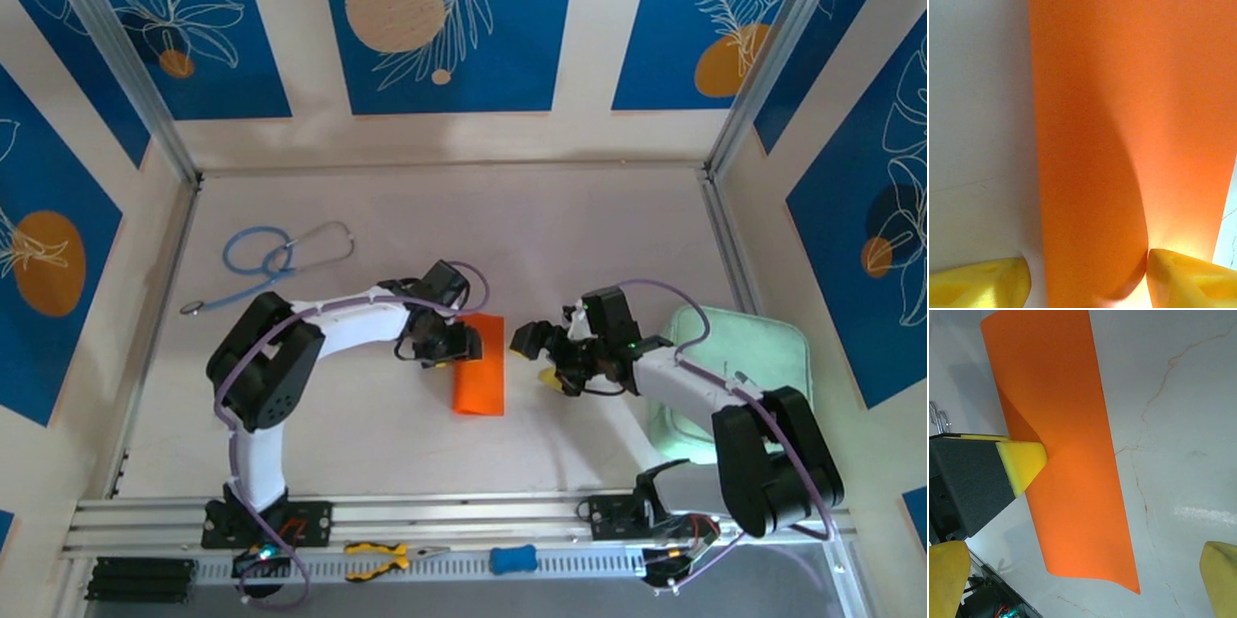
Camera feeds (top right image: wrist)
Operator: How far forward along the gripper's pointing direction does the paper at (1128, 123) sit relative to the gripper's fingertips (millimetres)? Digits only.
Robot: 13
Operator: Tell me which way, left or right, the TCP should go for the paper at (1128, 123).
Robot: right
